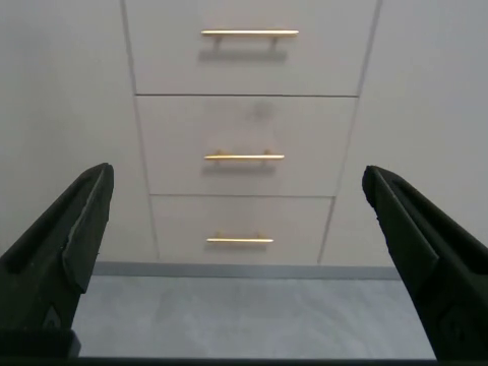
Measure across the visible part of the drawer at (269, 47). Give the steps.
Physical size ≈ 38.2 cm
Endpoints: (131, 47), (365, 47)
Size in the image = 365 − 131 = 234 px
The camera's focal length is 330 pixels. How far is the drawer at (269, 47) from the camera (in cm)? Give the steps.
Depth = focal length × physical size ÷ size in the image = 330 × 38.2 ÷ 234 = 53.9 cm
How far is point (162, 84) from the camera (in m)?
0.58
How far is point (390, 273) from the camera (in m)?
0.84
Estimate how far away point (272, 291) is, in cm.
82.3
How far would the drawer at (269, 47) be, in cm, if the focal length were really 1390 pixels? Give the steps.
Depth = focal length × physical size ÷ size in the image = 1390 × 38.2 ÷ 234 = 226.9 cm
